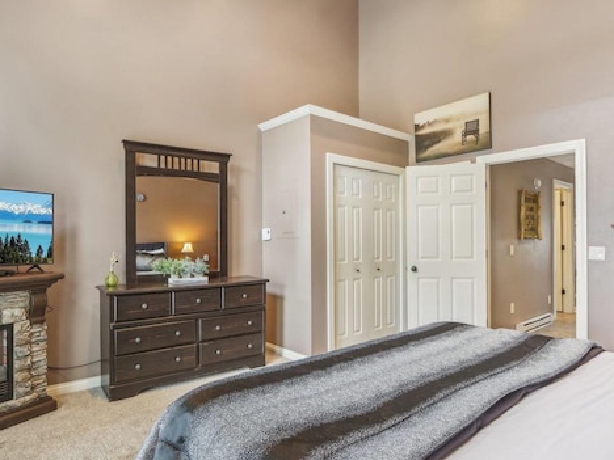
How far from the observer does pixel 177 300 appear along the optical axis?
3.21m

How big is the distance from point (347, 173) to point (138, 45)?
226cm

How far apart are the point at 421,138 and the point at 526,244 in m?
2.06

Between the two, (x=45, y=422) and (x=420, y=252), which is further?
(x=420, y=252)

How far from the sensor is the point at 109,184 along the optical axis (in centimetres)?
339

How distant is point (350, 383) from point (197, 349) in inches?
89.6

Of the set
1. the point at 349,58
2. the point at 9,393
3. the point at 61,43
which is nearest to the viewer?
the point at 9,393

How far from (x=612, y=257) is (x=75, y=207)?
438 centimetres

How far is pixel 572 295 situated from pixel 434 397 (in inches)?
258

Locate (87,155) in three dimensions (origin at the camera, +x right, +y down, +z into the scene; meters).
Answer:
(-1.80, -0.61, 3.29)

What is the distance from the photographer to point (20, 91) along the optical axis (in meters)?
3.01

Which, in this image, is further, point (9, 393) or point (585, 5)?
point (585, 5)

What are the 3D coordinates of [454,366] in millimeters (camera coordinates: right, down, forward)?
(567, 526, 1541)

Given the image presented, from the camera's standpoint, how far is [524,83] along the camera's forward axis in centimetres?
395

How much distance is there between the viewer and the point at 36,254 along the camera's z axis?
280 centimetres

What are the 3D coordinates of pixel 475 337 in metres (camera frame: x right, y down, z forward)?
(0.85, 0.54, 2.02)

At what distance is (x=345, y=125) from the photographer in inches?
166

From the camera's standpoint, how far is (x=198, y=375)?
10.9 ft

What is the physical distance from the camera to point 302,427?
101cm

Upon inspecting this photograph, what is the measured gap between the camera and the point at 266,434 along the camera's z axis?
3.24 ft

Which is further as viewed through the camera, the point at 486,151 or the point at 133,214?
the point at 486,151

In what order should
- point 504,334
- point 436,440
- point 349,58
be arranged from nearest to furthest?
point 436,440, point 504,334, point 349,58

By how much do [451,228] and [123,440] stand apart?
137 inches
